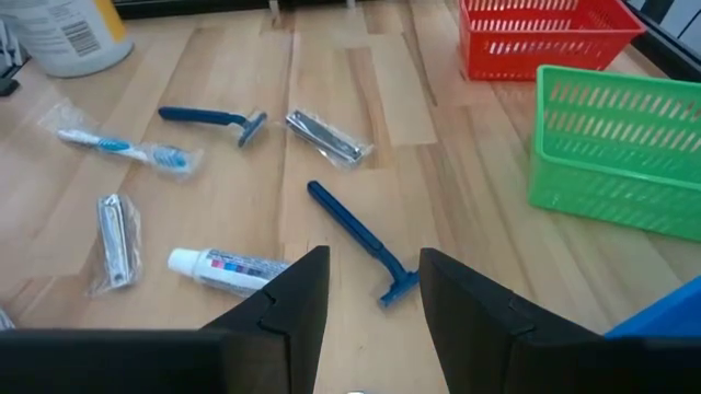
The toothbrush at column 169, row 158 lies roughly 245 mm from the fingertips.
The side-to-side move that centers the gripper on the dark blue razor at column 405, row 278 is 25 mm right.
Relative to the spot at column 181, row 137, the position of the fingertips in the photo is lower.
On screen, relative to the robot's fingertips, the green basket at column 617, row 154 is higher.
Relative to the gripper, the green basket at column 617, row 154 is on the right.
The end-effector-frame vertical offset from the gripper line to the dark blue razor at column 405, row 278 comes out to 68 mm down.
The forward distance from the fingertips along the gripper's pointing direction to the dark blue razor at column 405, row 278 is 94 mm.
